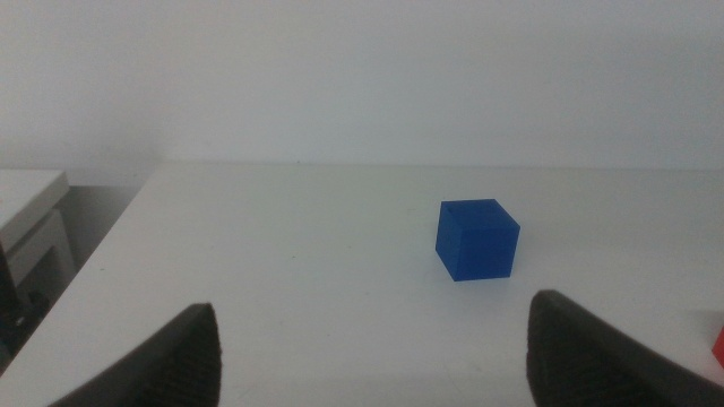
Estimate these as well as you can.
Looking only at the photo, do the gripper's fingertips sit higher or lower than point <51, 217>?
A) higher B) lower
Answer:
B)
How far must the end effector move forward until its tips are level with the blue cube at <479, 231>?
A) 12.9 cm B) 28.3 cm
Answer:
B)
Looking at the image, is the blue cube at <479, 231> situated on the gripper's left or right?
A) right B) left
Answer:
A)
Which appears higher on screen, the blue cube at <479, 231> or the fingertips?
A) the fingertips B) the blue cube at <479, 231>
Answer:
B)
